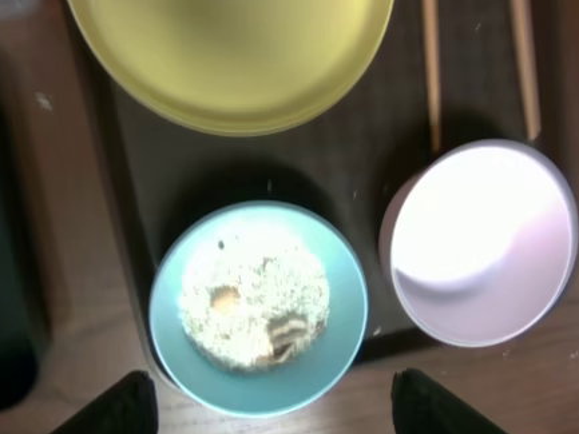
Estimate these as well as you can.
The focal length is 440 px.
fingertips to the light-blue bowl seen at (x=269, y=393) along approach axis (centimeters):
12.1
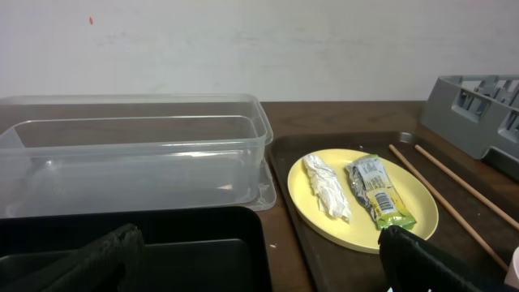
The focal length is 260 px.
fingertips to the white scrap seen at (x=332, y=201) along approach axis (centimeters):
18.7
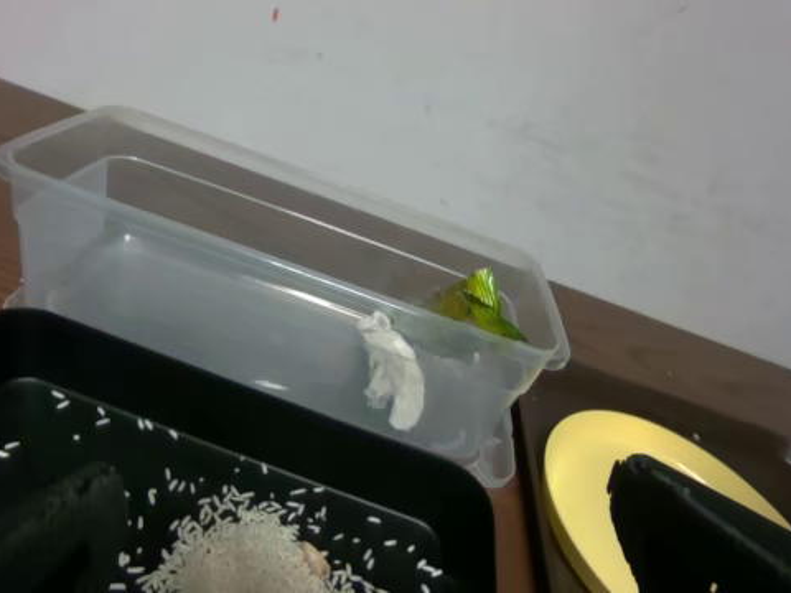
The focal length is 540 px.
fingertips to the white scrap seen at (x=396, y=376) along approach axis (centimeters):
17.7
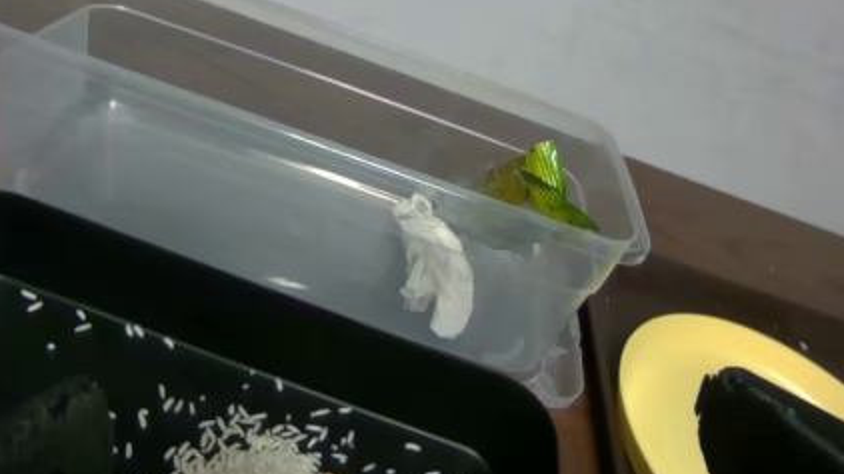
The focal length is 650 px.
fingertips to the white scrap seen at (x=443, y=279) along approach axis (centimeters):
17.7
